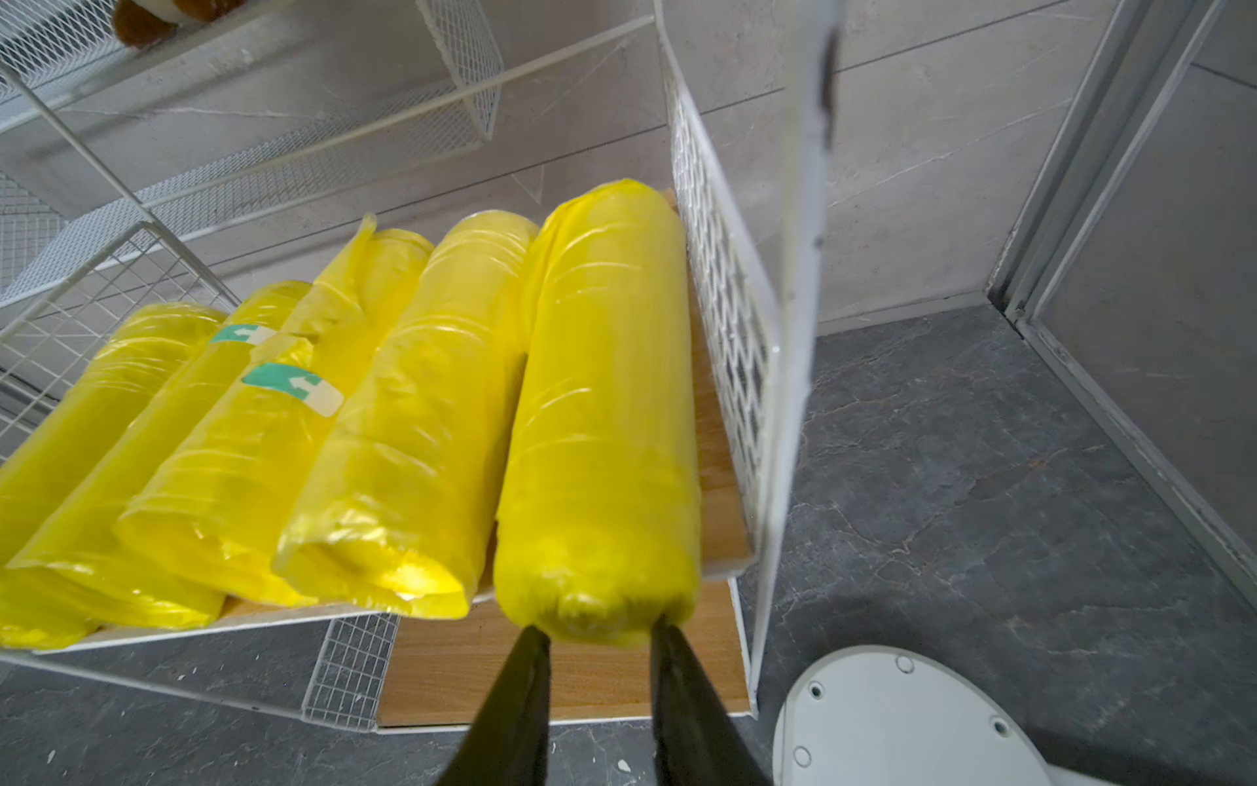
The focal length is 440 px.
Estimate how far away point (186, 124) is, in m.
0.345
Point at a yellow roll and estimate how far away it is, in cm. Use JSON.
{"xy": [596, 566], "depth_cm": 8.3}
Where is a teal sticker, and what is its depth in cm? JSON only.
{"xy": [281, 378], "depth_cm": 13.8}
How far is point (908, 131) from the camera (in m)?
0.356
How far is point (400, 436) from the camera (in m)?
0.110
